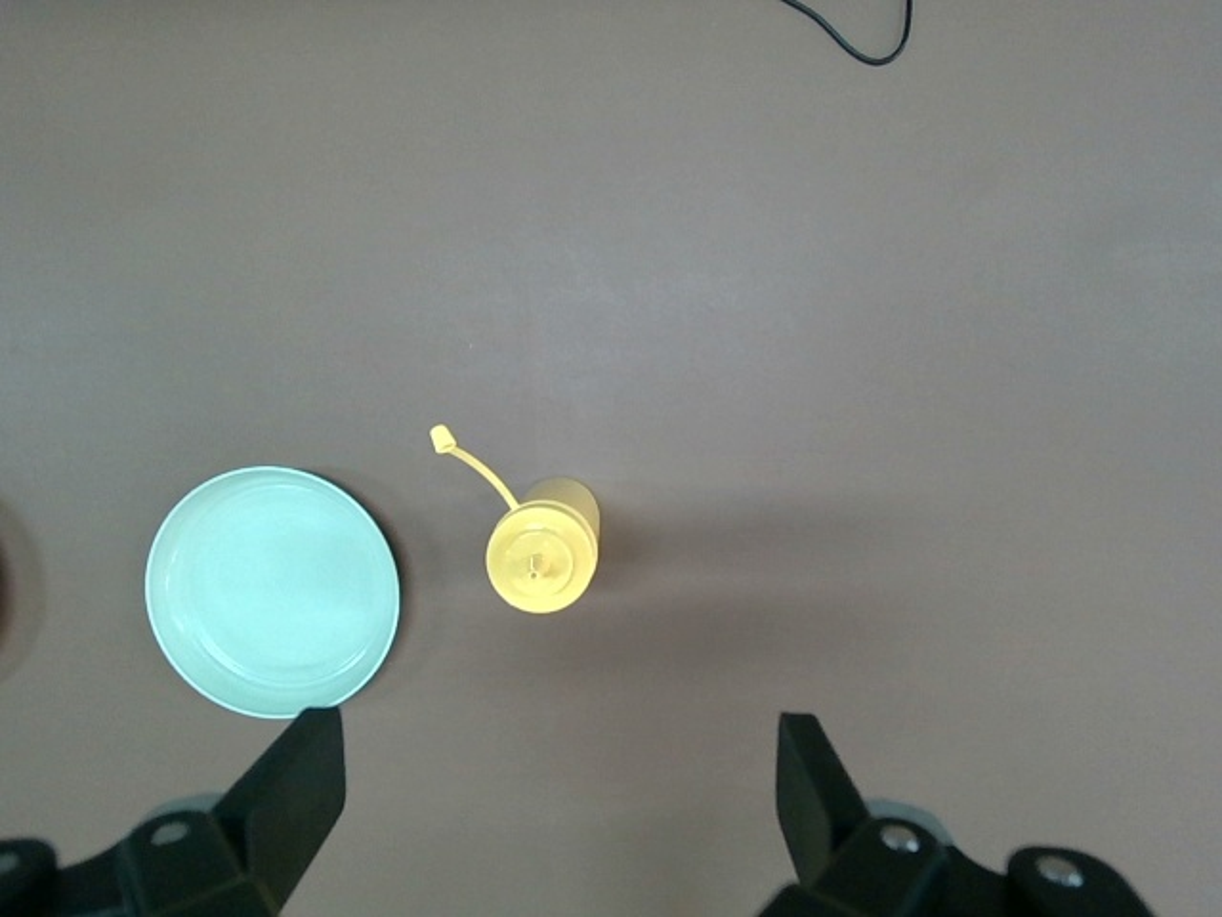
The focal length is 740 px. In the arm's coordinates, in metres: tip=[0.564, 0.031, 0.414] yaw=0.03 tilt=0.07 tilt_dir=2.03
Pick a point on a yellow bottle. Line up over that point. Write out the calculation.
Yellow bottle: at (541, 553)
Spot straight below the gripper: (611, 509)
Error right in the picture ~ -0.035 m
Error up in the picture ~ -0.004 m
Picture right, in the arm's axes = (cos(yaw), sin(yaw)) = (cos(0.03), sin(0.03)) = (1.000, 0.030)
Picture up, in the arm's axes = (-sin(yaw), cos(yaw)) = (-0.030, 1.000)
Move = error right * picture right + error up * picture up = -0.035 * (1.000, 0.030) + (-0.004) * (-0.030, 1.000) = (-0.035, -0.005) m
Target = tip + move = (0.564, 0.031) + (-0.035, -0.005) = (0.529, 0.026) m
Length of the move = sqrt((-0.035)**2 + (-0.005)**2) = 0.035 m
Lined up to begin with (within 0.02 m)? 0.035 >= 0.02, so no
